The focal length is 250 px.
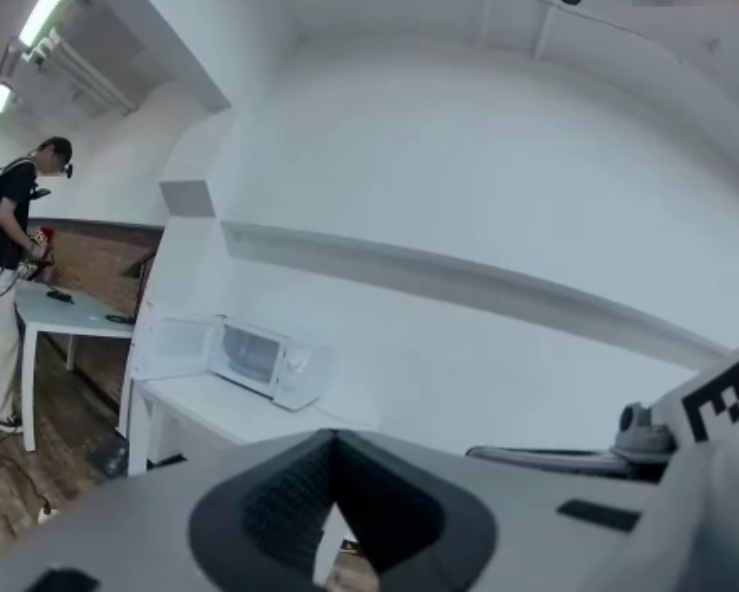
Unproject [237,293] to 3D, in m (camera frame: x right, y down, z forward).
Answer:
(-0.713, -0.018, 1.260)

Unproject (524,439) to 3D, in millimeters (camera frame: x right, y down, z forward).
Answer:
(726, 644, 986)

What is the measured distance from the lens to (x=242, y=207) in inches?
46.36

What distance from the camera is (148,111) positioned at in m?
1.641

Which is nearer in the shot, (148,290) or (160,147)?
(148,290)

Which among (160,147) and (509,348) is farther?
(160,147)

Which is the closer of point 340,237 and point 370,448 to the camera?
point 370,448

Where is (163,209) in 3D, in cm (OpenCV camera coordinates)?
(-134.3, -59.5, 131.7)

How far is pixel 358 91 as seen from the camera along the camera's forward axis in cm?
124.3

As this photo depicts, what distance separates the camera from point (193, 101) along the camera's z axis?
1.537 metres

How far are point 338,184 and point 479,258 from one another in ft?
2.316

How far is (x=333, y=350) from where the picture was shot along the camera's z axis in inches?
45.22

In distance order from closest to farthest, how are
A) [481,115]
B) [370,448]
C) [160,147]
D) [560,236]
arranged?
[370,448]
[560,236]
[481,115]
[160,147]

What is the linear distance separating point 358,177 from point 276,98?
91.0 centimetres

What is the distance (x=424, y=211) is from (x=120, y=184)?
2444 millimetres

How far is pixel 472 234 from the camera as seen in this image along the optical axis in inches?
39.95

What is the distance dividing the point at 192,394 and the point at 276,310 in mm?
618

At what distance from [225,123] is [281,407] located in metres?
1.467

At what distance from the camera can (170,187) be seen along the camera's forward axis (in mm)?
1095

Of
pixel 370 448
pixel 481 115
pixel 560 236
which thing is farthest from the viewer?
pixel 481 115

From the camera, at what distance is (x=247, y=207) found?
1.173 metres

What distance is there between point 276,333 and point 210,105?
1.421 metres

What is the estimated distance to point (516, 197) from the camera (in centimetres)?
102.3
